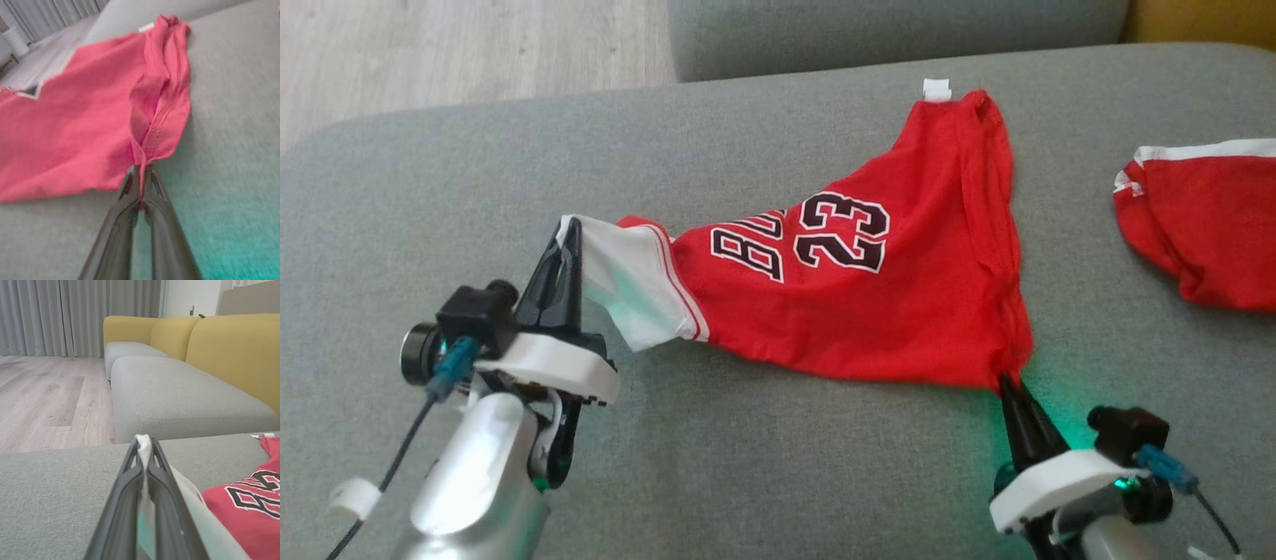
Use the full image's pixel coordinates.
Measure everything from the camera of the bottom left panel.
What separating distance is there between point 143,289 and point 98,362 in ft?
4.569

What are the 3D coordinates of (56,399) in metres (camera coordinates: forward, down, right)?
(1.512, -0.156, -0.650)

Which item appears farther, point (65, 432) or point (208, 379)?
point (65, 432)

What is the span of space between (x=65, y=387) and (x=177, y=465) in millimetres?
1700

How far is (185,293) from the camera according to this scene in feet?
7.293

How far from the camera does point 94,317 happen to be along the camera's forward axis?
3.118 meters

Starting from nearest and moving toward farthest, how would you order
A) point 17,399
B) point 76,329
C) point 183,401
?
point 183,401 → point 17,399 → point 76,329

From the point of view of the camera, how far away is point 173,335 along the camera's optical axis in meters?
1.754

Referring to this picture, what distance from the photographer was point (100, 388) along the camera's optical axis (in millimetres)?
1827

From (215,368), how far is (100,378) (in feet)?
4.451

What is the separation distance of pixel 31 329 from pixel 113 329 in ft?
4.566

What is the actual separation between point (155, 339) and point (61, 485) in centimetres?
236.1

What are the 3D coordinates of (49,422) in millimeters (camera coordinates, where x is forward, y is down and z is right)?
(1182, 16, -554)

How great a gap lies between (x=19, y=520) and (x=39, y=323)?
352.1 cm

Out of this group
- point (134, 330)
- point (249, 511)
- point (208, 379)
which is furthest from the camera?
point (134, 330)

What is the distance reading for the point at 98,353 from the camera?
10.973ft

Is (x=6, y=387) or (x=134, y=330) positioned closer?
(x=6, y=387)

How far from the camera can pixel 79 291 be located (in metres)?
2.925

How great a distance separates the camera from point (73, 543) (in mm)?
185

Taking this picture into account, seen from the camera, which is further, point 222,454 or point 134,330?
point 134,330

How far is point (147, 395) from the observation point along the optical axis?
678 millimetres

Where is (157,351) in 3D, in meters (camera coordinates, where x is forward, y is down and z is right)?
(1.862, -0.658, 0.169)

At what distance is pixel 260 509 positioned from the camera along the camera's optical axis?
170mm
